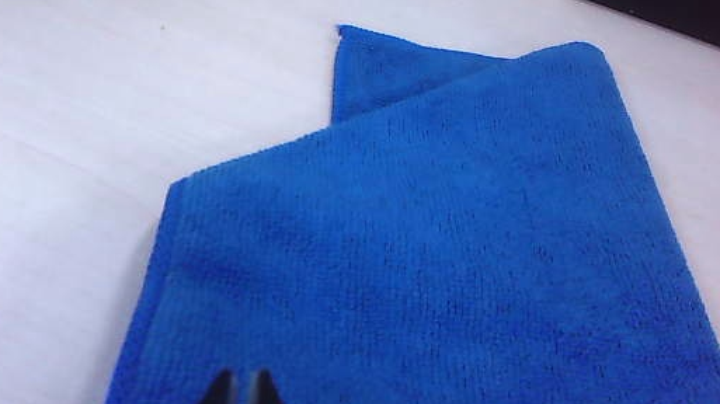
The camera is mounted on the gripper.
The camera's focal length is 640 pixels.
does the tool need to go right to center on the rag @ 451,271
Reply YES or NO.

YES

